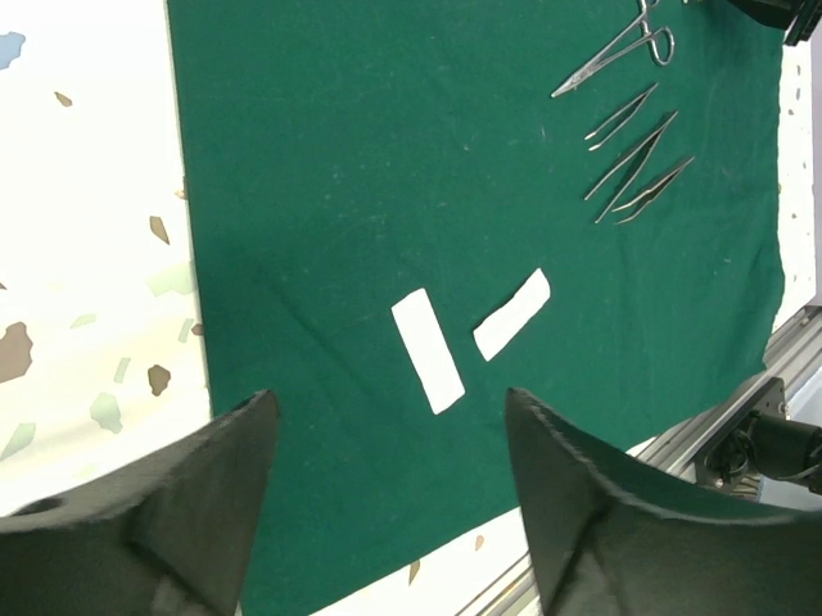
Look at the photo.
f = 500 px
To put a marker next to the strip @ (415, 317) on the side nearest the scissors @ (600, 60), should it go on the right or left of the strip @ (415, 317) in the photo?
=> right
Looking through the wrist camera, on which side of the gripper would you find the scissors @ (600, 60): right or left?
=> right
